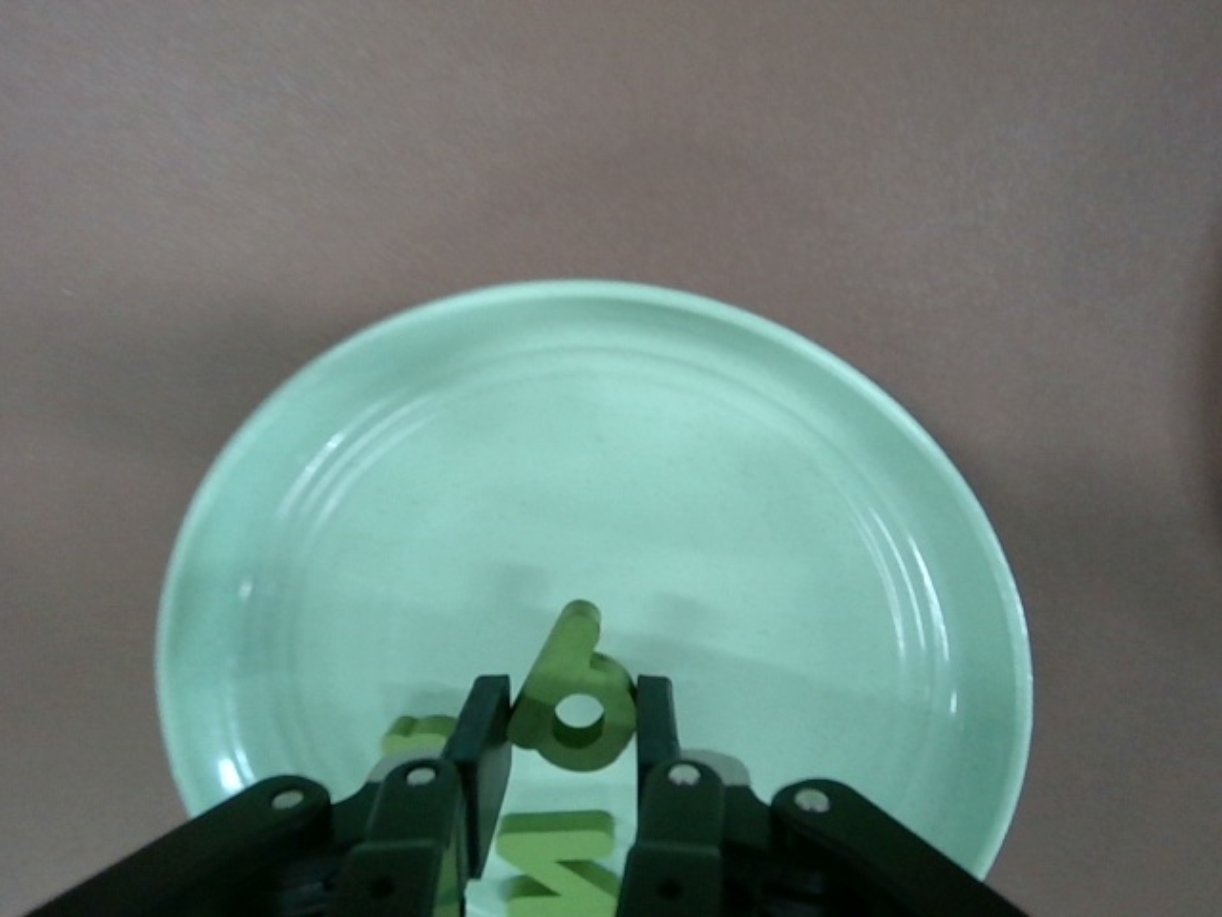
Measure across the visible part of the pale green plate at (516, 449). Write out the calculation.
True size: about 17.8 cm
Edge pixels: (184, 529), (1016, 596)
Size in pixels = sqrt((1016 - 184)^2 + (596 - 529)^2) = 835 px
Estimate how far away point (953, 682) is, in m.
0.173
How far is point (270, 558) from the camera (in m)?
0.179
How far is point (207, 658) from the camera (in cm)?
17.6
